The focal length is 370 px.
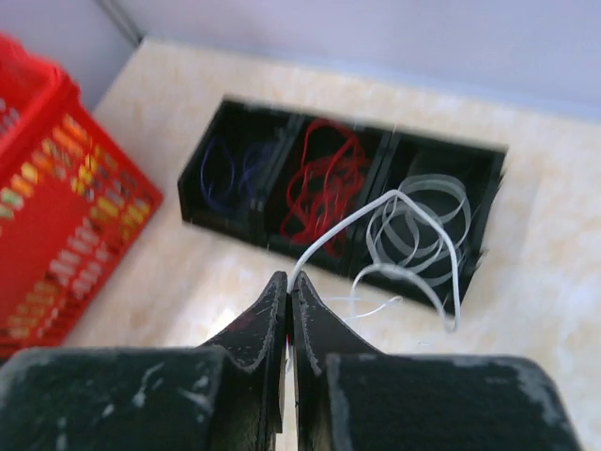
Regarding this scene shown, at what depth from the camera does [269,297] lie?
11.1 cm

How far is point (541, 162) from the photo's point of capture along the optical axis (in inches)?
17.70

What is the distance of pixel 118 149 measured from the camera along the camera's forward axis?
446 mm

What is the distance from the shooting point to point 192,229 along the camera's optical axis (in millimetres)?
537

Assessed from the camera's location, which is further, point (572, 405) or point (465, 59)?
point (465, 59)

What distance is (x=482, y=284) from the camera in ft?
1.362

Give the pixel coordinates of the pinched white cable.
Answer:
(399, 194)

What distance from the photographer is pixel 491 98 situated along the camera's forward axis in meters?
0.500

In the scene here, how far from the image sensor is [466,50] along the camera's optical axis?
464 mm

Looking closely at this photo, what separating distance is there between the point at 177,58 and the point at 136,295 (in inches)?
17.62

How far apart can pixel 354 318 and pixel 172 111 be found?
46.9 centimetres

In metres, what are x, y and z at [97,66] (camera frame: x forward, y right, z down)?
(0.719, -0.402, -0.321)

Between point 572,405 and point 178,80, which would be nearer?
point 572,405

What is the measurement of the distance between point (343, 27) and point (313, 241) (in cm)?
31.3

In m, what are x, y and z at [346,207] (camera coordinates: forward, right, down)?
(0.458, 0.058, -0.027)

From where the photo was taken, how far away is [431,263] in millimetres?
429

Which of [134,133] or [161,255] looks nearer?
[161,255]
